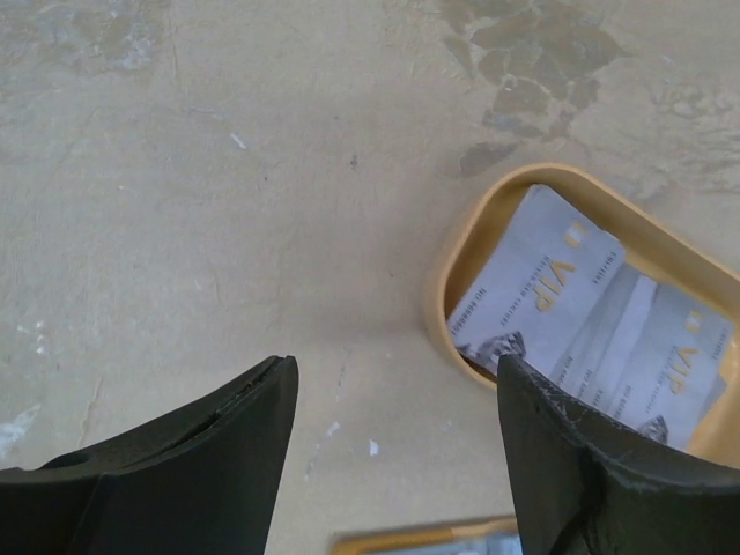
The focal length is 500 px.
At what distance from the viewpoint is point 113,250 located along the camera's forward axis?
22.8cm

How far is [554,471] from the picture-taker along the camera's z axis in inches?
3.33

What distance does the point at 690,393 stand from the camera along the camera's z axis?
0.244 m

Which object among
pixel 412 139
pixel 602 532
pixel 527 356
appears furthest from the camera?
pixel 412 139

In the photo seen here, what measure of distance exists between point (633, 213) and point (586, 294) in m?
0.047

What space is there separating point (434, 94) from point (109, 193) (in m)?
0.156

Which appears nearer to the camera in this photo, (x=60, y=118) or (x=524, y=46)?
(x=60, y=118)

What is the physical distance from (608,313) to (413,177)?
119 millimetres

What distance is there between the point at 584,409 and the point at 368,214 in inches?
6.36

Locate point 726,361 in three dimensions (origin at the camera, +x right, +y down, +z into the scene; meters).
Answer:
(0.199, 0.047, 0.255)

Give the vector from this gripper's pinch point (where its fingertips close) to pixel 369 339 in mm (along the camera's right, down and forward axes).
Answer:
(-8, 3, 90)

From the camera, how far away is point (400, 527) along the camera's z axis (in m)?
0.236

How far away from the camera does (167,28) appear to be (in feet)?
0.763

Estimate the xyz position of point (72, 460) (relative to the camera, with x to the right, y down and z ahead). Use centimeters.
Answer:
(-4.3, 2.7, 7.7)

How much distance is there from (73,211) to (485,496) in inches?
9.08

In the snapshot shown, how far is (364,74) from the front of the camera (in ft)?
0.792

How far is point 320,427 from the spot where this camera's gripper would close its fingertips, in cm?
10.1

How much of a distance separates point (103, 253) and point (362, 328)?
11.7cm

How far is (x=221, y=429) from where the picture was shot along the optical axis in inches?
3.67

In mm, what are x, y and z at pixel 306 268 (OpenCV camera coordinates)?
(-29, -4, 236)

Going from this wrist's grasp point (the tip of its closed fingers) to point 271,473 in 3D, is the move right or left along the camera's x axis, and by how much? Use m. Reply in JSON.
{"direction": "left", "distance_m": 0.032}

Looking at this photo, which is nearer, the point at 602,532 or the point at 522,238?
the point at 602,532

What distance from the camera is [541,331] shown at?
0.722 ft

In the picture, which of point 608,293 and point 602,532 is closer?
point 602,532

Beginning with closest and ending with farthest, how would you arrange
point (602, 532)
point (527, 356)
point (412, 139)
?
point (602, 532), point (527, 356), point (412, 139)

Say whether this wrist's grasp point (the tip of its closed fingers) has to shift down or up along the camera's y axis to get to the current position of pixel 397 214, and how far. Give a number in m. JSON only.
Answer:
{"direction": "up", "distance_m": 0.057}

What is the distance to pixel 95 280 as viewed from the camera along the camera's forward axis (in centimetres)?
22.6
